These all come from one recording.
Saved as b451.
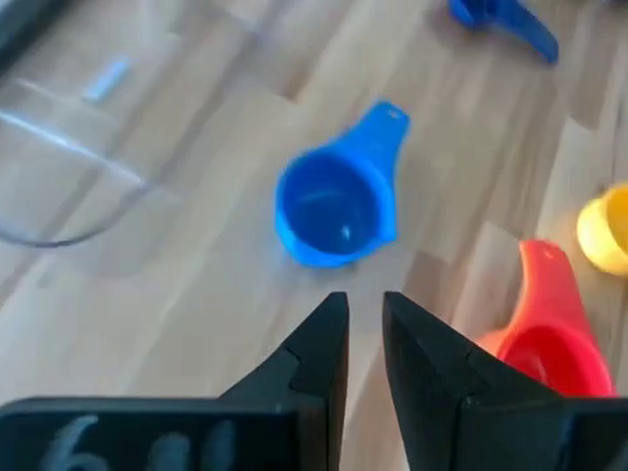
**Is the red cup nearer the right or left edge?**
Right.

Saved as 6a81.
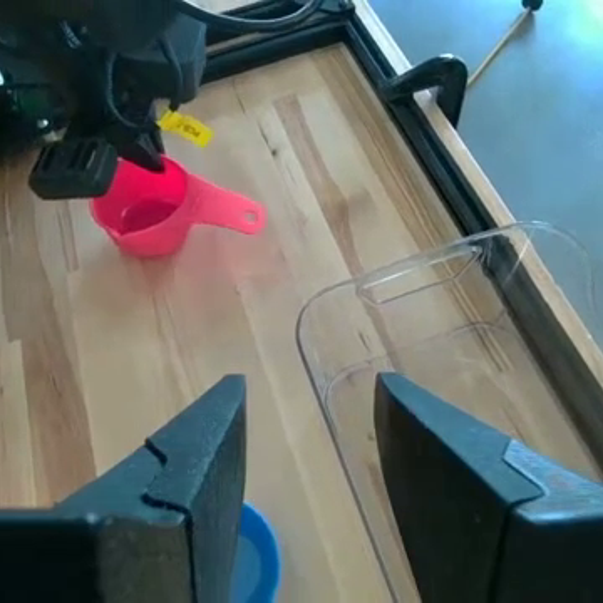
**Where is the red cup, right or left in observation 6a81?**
Left.

